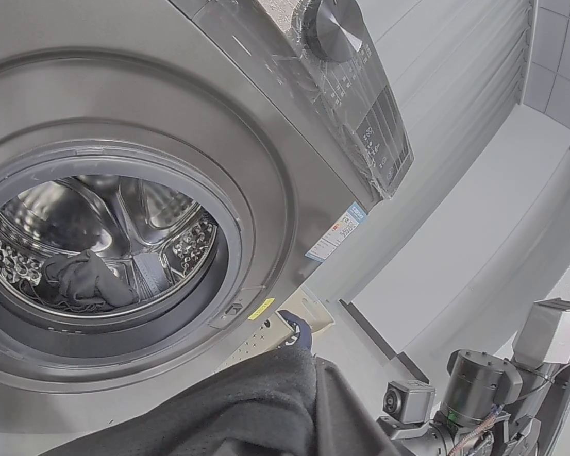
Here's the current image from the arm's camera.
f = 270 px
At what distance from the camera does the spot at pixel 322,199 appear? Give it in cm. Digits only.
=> 34.1
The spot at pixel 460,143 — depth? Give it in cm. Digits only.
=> 178.0
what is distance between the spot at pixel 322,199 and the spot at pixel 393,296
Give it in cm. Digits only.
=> 239.5
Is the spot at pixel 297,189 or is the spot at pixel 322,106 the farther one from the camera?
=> spot at pixel 297,189
